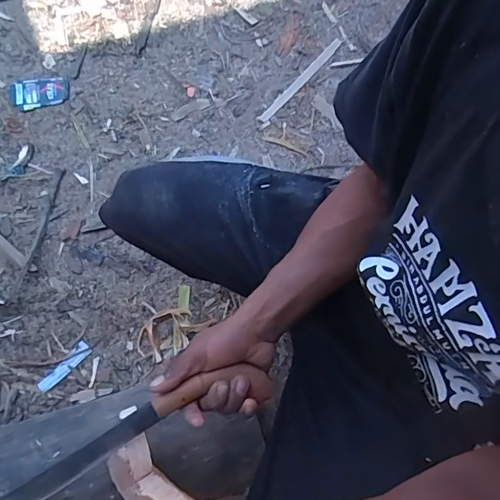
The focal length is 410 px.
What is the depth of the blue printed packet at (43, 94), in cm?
86.9
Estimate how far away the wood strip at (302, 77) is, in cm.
92.1
